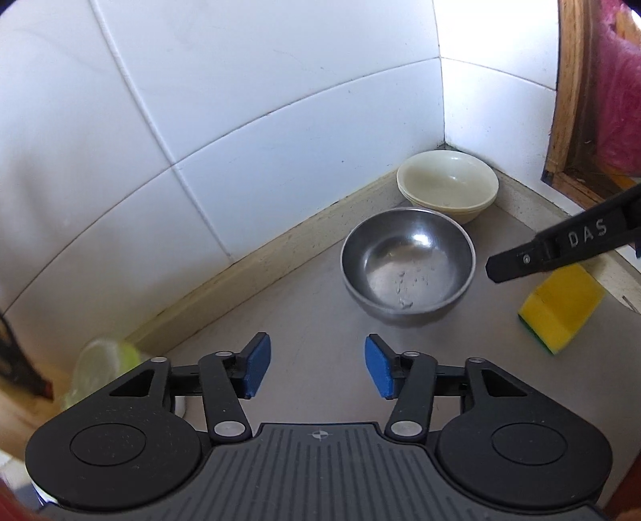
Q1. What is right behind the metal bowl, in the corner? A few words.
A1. A cream-coloured bowl

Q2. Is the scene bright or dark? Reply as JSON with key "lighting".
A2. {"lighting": "bright"}

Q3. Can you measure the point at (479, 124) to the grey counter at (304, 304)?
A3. 27.8 centimeters

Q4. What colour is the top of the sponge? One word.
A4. Yellow

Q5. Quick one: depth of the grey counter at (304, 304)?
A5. 28.0 centimeters

